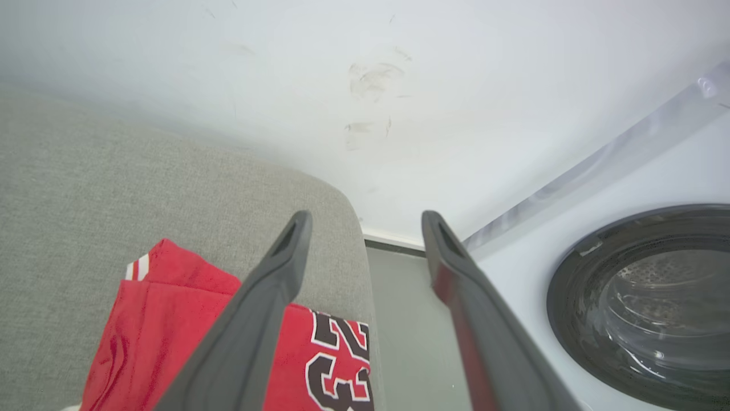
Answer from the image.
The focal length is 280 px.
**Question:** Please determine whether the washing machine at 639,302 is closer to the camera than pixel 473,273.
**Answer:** no

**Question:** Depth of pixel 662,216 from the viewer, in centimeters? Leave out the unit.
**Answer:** 57.3

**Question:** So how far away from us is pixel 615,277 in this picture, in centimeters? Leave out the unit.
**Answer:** 68.7

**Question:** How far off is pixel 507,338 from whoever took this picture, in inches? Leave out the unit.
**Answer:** 2.4

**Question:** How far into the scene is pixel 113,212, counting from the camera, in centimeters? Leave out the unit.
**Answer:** 23.3

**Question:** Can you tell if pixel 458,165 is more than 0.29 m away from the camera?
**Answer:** yes

